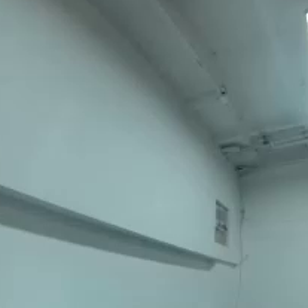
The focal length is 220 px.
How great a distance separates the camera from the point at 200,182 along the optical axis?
2488 mm

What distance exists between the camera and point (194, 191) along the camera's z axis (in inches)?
91.52

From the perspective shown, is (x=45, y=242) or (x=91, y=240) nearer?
(x=45, y=242)

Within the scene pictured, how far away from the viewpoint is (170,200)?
6.438 feet

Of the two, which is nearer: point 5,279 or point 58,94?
point 5,279

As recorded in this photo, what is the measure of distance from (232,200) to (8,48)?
10.108 feet

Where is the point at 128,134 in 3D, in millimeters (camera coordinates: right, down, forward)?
(-192, -149, 1777)

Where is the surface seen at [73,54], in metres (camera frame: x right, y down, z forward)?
(-0.544, -0.696, 1.563)

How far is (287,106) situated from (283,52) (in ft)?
2.425

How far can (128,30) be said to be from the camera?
199.9cm

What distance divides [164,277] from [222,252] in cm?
104.0

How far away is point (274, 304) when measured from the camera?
88.24 inches

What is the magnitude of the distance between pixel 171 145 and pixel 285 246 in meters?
2.144

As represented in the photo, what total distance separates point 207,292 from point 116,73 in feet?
8.210

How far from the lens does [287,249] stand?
8.418 feet

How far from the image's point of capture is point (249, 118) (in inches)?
111.80

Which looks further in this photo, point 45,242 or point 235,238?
point 235,238

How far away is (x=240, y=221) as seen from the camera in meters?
3.203

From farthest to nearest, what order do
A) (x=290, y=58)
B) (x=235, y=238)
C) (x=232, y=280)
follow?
(x=235, y=238) > (x=232, y=280) > (x=290, y=58)

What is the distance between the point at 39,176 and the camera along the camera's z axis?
3.772ft

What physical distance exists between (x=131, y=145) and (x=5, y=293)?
50.68 inches

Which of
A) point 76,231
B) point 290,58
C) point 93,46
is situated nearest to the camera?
point 76,231

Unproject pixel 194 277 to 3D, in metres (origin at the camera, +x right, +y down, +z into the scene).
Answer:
(0.428, 1.336, 2.165)
